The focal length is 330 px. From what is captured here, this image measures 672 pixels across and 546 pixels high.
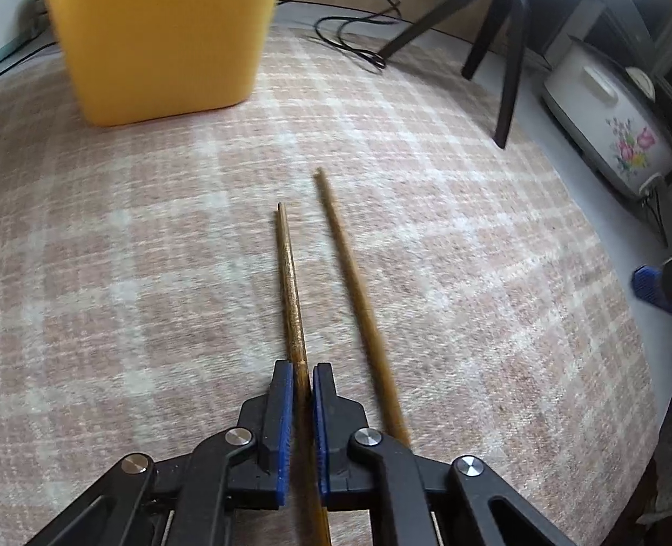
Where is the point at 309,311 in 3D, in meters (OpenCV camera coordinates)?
(-0.011, 0.017, 0.144)

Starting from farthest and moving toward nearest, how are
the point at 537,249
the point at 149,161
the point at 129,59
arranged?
the point at 537,249
the point at 149,161
the point at 129,59

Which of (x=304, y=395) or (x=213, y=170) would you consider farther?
(x=213, y=170)

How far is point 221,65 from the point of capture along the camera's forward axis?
0.157 metres

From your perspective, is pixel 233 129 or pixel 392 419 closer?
pixel 392 419

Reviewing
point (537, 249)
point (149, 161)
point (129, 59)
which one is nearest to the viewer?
point (129, 59)

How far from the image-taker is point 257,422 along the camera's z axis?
0.084 metres

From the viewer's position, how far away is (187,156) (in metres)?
0.164

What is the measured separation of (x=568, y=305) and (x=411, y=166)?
15.6 centimetres

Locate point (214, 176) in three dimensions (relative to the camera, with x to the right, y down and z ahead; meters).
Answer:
(-0.063, -0.052, 0.163)

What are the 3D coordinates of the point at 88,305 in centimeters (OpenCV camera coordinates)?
(-10.5, 1.3, 11.3)

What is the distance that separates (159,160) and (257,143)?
0.191 ft

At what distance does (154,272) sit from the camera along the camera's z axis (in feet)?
0.428

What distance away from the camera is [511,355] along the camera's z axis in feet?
0.548

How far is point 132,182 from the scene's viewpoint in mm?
147

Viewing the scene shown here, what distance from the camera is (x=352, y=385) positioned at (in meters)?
0.134

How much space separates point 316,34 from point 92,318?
334 millimetres

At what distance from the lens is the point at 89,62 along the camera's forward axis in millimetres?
113

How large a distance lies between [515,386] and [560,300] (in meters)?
0.090

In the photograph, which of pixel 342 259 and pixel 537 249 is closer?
pixel 342 259

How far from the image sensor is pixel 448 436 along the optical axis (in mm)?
136

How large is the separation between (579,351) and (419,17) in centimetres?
54.5

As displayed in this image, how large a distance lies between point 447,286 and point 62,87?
1.028 ft
